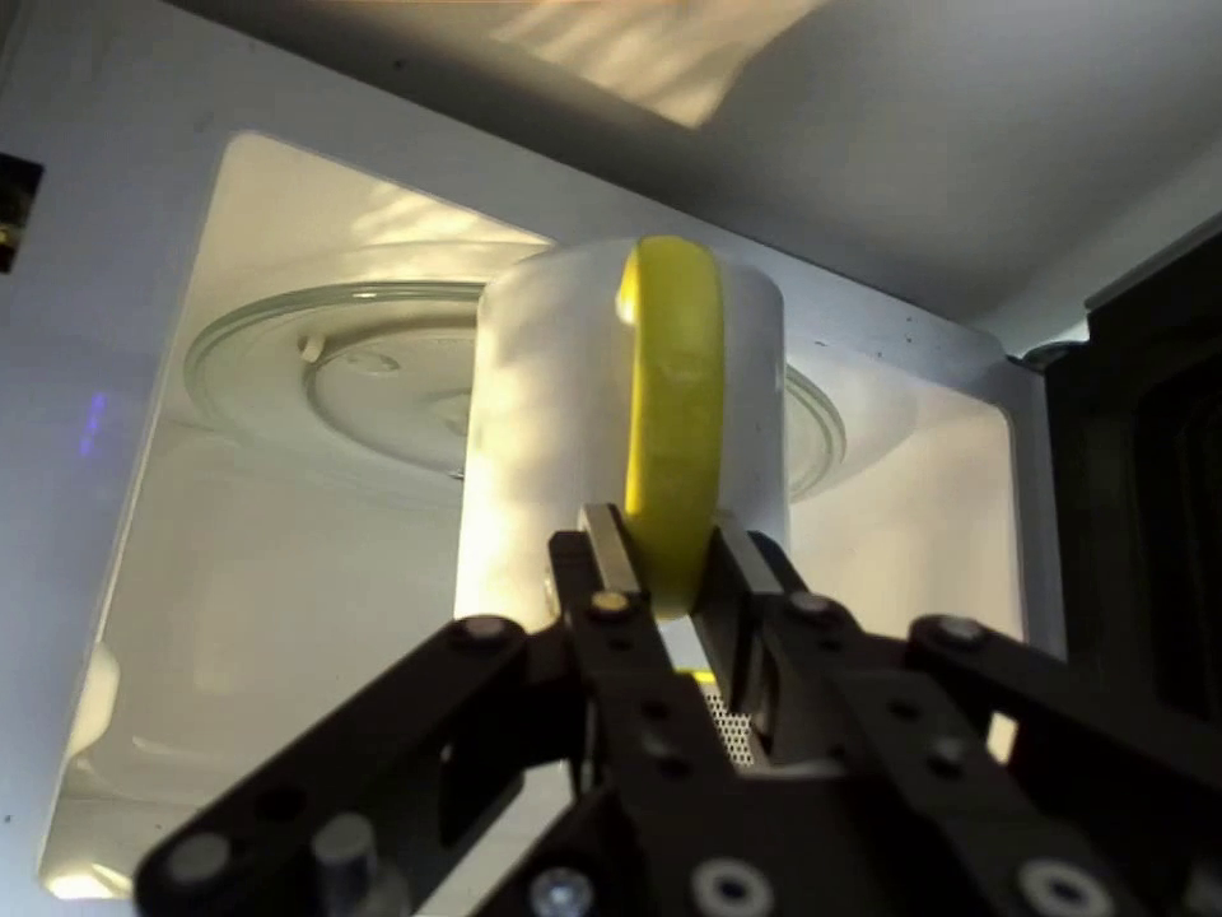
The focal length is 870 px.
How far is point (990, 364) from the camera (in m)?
0.32
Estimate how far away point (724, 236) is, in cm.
27.6
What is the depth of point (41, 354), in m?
0.19
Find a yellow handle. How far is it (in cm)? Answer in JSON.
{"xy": [671, 301], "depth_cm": 15.9}
